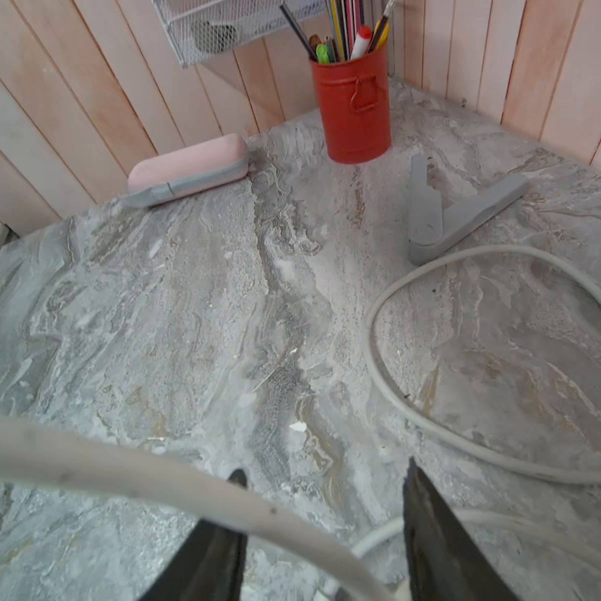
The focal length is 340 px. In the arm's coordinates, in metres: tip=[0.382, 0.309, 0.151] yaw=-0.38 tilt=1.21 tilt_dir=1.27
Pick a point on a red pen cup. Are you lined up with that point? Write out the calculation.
Red pen cup: pixel (356, 104)
Going straight down, the gripper lands at: (375, 558)
Gap right in the image ~ 0.019 m (measured in the arm's xy plane; from this camera angle, the point appears left of the landing spot)
Gap up in the image ~ 0.405 m
Image right, in the arm's axes = (cos(yaw), sin(yaw)) = (cos(-0.38), sin(-0.38)) = (0.929, -0.371)
Image up, in the arm's axes = (-sin(yaw), cos(yaw)) = (0.371, 0.929)
Move = gap right * image right + gap up * image up = 0.019 * (0.929, -0.371) + 0.405 * (0.371, 0.929) = (0.168, 0.369) m
New position = tip + move = (0.382, 0.309) + (0.168, 0.369) = (0.550, 0.678) m
Length of the move = sqrt(0.168**2 + 0.369**2) = 0.405 m
Lined up (within 0.02 m)? 0.405 >= 0.02, so no
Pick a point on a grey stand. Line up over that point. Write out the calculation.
Grey stand: pixel (454, 213)
Going straight down, the gripper lands at: (375, 558)
Gap right in the image ~ 0.099 m
Gap up in the image ~ 0.247 m
Image right, in the arm's axes = (cos(yaw), sin(yaw)) = (cos(-0.38), sin(-0.38)) = (0.929, -0.371)
Image up, in the arm's axes = (-sin(yaw), cos(yaw)) = (0.371, 0.929)
Move = gap right * image right + gap up * image up = 0.099 * (0.929, -0.371) + 0.247 * (0.371, 0.929) = (0.184, 0.193) m
New position = tip + move = (0.382, 0.309) + (0.184, 0.193) = (0.566, 0.502) m
Length of the move = sqrt(0.184**2 + 0.193**2) = 0.267 m
Lined up before the move (within 0.02 m)? 0.267 >= 0.02, so no
